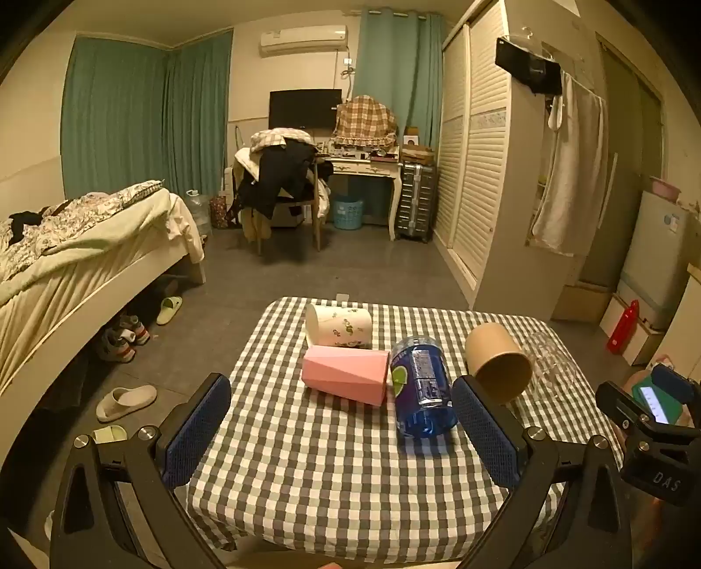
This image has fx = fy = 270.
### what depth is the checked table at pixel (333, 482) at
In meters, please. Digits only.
0.219

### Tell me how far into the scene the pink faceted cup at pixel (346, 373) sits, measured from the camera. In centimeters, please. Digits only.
28.7

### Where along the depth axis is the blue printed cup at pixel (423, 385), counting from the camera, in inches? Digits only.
10.1

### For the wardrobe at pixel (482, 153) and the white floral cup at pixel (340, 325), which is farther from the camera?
wardrobe

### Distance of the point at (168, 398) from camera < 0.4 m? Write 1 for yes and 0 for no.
0

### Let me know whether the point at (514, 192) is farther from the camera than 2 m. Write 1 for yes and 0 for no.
0

